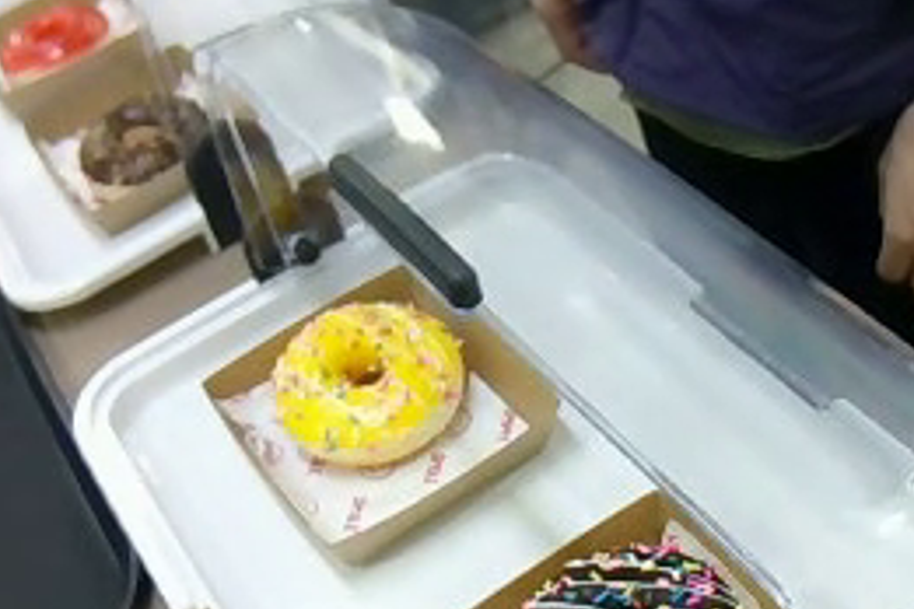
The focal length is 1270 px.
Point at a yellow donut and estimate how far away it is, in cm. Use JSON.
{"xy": [369, 379], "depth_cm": 62.8}
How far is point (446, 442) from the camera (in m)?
0.613
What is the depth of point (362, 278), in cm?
69.3
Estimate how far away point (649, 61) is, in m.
0.787
